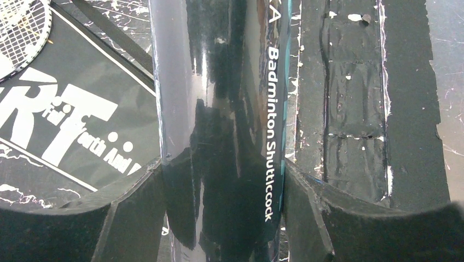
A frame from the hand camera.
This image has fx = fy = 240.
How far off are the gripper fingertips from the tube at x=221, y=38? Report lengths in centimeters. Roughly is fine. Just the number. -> 8
